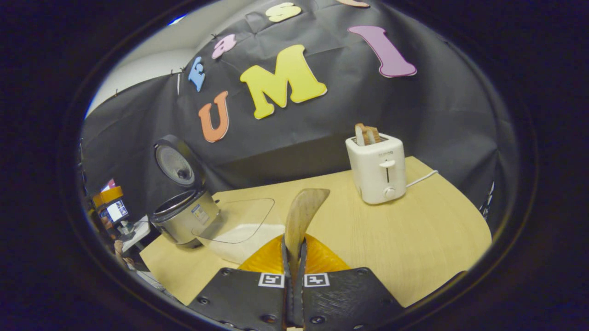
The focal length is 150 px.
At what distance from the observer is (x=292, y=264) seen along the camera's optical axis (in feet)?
0.330

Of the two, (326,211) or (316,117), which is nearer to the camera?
(326,211)

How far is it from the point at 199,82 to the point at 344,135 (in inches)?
32.44

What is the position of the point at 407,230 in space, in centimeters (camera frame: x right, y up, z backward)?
(21.5, -10.9, -20.5)

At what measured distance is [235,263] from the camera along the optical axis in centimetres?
26.5

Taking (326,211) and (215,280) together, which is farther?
(326,211)

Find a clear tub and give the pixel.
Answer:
(239, 225)

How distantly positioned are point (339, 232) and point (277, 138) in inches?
18.55

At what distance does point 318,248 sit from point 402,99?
54.4cm

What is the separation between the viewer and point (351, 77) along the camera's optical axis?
357 mm

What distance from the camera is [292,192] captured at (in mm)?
540

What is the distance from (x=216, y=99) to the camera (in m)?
0.588

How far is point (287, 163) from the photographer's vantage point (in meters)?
0.638

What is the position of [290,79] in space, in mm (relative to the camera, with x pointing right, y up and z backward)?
(-8, 414, -441)

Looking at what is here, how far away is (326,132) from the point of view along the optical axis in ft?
1.691

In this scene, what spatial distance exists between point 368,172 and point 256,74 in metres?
0.587

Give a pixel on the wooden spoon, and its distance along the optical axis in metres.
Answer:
[303, 216], 0.110 metres

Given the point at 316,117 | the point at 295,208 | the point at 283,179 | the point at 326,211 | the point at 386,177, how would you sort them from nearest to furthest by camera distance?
1. the point at 295,208
2. the point at 386,177
3. the point at 326,211
4. the point at 316,117
5. the point at 283,179

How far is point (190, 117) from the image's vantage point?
65.8 centimetres
